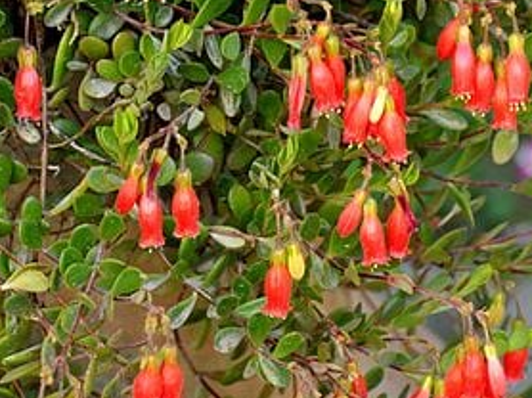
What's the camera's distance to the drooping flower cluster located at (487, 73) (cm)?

90.9 cm

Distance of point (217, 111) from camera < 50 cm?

No

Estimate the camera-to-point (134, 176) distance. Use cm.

87.7 cm

